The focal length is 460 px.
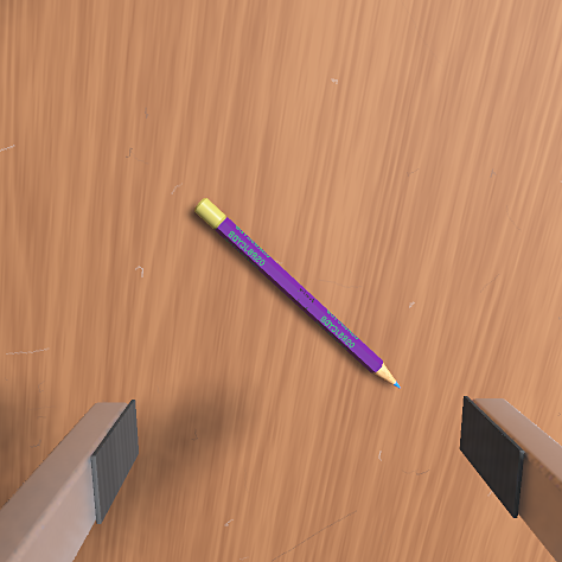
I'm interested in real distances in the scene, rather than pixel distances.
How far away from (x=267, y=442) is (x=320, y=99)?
0.166 metres

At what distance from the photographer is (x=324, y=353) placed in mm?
222

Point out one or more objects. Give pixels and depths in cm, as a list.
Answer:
- pencil (292,288): 20.8 cm

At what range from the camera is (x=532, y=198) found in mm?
212

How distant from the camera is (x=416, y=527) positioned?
0.242m

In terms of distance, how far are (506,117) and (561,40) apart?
3.7cm

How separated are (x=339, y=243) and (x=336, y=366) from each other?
2.39 inches

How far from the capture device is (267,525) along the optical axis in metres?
0.239

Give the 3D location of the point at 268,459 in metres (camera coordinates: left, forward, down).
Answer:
(0.006, 0.232, 0.092)

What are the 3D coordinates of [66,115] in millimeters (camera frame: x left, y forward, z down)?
(93, 199, -72)

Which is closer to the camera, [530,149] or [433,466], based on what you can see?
[530,149]

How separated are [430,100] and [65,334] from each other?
0.199 meters

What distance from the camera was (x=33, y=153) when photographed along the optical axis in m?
0.202

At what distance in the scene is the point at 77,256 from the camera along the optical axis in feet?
0.690

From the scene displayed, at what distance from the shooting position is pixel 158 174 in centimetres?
20.5

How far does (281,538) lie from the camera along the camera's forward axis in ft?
0.790
